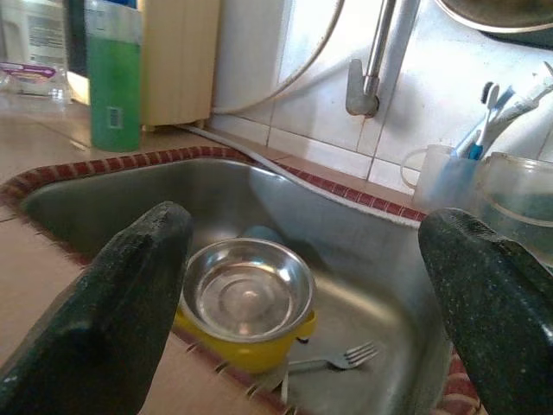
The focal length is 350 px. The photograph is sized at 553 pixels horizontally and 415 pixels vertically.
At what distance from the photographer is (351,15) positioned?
1.594 ft

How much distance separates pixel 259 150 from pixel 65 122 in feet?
0.99

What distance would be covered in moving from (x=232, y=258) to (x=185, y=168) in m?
0.17

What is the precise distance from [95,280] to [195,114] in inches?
22.23

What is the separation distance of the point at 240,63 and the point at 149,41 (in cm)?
17.1

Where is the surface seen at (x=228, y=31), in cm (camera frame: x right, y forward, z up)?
(-8.1, 59.8, 29.2)

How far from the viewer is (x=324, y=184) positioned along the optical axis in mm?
485

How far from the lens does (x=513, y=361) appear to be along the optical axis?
0.06 meters

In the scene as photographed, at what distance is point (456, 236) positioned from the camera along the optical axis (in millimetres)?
83

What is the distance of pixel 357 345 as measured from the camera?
0.42m

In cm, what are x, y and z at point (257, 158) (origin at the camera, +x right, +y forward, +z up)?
(-2.7, 52.3, 6.5)

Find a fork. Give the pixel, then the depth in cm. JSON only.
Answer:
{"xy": [332, 360], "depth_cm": 39.4}

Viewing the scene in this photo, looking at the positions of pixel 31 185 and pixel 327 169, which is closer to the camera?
pixel 31 185

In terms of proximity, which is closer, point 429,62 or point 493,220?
point 493,220

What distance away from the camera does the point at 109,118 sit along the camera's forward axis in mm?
428

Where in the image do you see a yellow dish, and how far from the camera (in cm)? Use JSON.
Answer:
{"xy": [251, 350], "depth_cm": 32.0}

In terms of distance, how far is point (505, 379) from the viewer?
65 millimetres

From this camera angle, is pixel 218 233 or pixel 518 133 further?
pixel 218 233

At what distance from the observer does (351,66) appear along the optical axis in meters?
0.43
